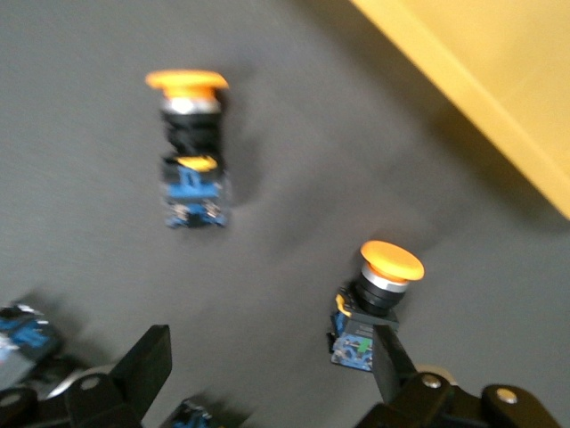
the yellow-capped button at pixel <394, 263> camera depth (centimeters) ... 19.7
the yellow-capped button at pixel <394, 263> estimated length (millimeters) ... 38
